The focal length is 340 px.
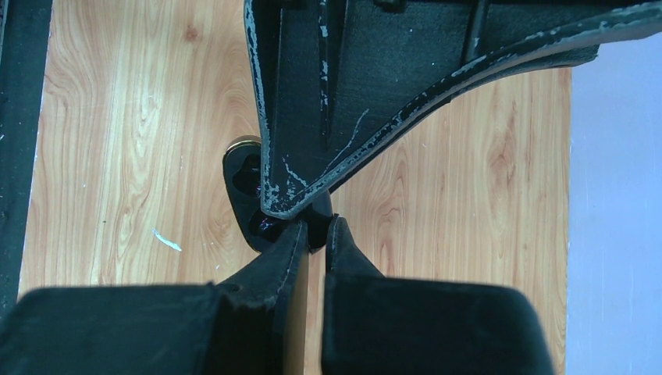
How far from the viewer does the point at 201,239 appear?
0.338 m

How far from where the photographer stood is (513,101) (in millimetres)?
508

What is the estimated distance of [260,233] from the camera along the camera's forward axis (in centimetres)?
15.2

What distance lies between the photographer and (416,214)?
435mm

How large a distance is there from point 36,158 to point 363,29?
33.1cm

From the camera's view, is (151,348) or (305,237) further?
(305,237)

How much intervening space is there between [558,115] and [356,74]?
0.588 meters

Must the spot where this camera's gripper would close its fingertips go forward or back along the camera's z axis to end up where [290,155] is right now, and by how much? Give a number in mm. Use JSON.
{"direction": "back", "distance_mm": 35}

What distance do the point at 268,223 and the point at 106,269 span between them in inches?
9.63

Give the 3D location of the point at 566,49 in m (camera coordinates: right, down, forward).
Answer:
(0.055, -0.031, 0.077)

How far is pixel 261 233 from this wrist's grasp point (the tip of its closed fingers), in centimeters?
2.4

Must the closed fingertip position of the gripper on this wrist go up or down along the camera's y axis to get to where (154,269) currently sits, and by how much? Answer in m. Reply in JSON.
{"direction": "down", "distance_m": 0.063}

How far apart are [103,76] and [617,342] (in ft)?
2.370

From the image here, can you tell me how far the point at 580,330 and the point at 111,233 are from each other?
65.7 centimetres

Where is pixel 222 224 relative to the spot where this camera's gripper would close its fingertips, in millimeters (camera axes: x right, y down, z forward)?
(-102, 22, 196)

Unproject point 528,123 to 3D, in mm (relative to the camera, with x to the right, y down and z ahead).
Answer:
(313, -97, 518)

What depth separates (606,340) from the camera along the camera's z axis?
19.15 inches

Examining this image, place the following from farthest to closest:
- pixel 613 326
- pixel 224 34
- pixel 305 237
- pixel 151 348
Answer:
pixel 613 326 > pixel 224 34 > pixel 305 237 > pixel 151 348

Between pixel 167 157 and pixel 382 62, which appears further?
pixel 167 157

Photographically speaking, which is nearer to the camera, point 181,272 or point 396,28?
point 396,28

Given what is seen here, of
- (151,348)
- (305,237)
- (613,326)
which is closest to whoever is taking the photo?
(151,348)

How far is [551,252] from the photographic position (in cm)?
52.9

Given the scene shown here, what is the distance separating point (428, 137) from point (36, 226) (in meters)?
0.432

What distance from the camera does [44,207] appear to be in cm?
29.1

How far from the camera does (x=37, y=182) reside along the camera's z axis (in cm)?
28.9

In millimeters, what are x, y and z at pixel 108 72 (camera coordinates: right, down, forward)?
(-206, -106, 312)

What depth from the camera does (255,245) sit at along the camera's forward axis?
15.3 centimetres
